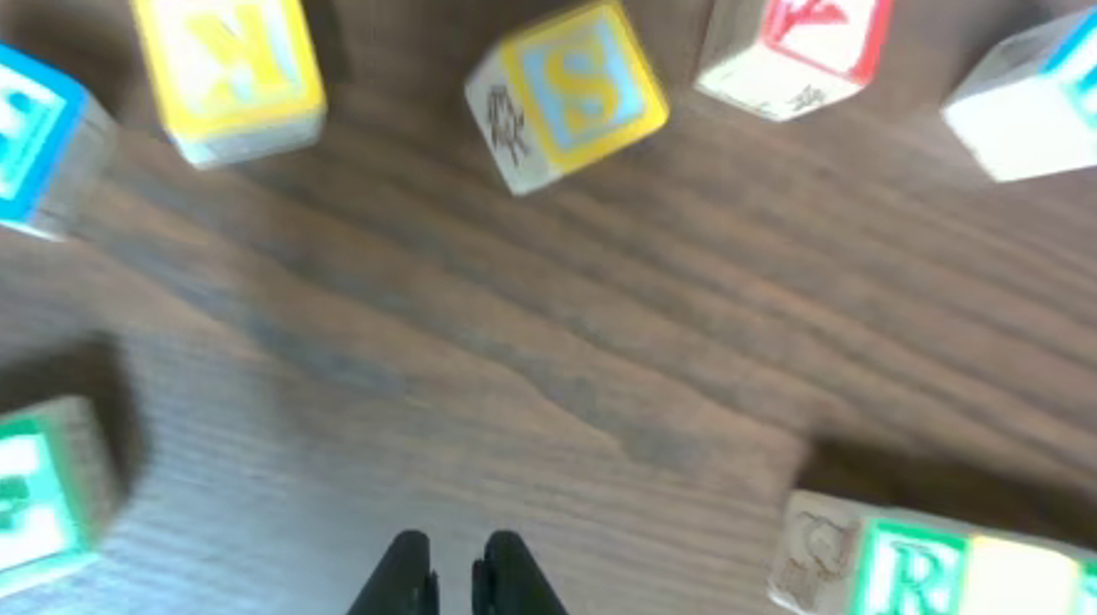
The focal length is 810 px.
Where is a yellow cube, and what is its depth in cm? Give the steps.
Position in the image: (223, 23)
Edges: (153, 79), (309, 40)
Apparent size = √((309 − 153)² + (79 − 40)²) = 161 px
Physical size ≈ 3.0 cm
Distance from the camera = focal length × physical size / apparent size = 810 × 3.0 / 161 = 15.1 cm
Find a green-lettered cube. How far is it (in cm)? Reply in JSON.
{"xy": [3, 497], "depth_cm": 14.4}
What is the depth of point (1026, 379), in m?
0.229
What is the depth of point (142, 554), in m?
0.178
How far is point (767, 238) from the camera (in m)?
0.212
